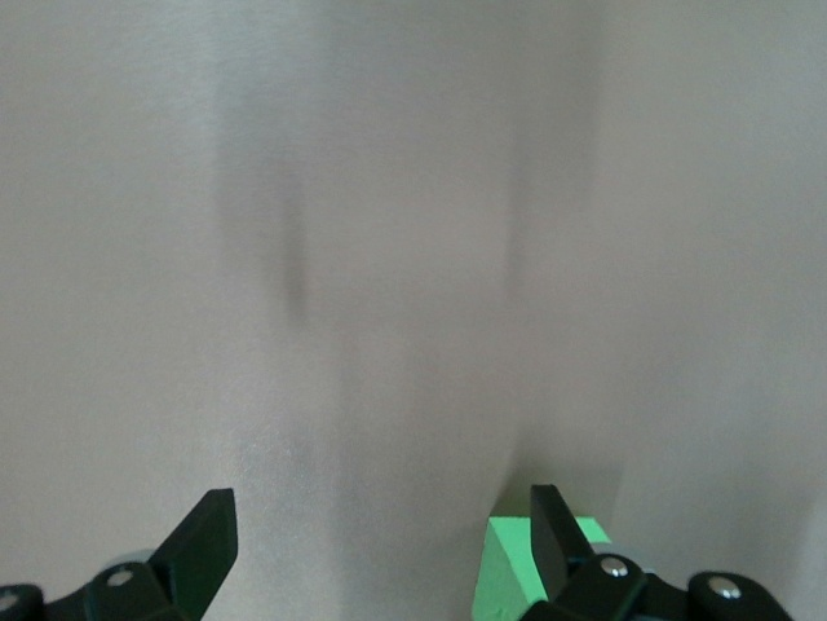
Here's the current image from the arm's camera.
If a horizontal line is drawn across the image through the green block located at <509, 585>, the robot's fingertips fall above it.
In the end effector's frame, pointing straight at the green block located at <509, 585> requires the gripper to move down.
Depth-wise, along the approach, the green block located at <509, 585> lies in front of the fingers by 4.4 centimeters.
